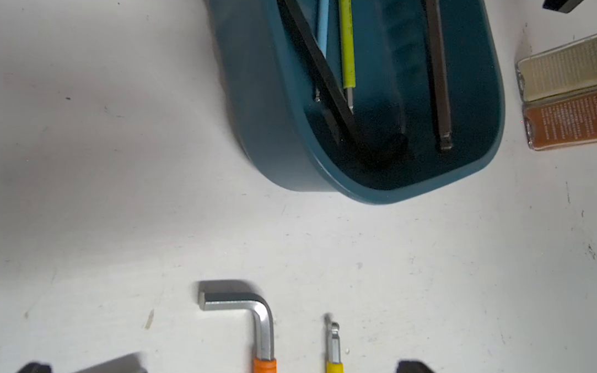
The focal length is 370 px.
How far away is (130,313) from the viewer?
0.159 metres

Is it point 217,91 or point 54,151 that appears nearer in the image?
point 54,151

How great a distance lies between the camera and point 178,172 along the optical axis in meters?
0.179

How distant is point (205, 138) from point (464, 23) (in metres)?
0.174

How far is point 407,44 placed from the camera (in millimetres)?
273

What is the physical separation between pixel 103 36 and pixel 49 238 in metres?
0.092

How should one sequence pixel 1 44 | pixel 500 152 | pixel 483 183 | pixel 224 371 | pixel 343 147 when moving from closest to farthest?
pixel 1 44 < pixel 224 371 < pixel 343 147 < pixel 483 183 < pixel 500 152

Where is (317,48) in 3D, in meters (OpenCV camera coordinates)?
(0.010, -0.079, 0.229)

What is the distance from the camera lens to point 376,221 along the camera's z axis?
0.875 feet

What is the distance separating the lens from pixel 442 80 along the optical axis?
22.8 centimetres

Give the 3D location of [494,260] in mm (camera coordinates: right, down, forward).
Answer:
(157, 57, 349)

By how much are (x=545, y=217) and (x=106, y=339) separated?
1.357 feet

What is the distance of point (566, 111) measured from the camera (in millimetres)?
390

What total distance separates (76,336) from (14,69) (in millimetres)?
110

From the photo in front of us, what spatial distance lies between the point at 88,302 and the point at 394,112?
22.5 centimetres

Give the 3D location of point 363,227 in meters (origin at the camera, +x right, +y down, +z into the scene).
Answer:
(0.039, 0.024, 0.257)

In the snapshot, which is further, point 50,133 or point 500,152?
point 500,152

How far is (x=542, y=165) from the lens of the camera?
426mm

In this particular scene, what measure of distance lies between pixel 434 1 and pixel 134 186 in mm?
187

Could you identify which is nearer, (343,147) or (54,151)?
(54,151)

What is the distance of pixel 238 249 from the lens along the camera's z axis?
197mm

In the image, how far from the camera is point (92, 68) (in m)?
0.157

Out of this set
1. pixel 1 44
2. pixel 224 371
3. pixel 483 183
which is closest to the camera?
pixel 1 44
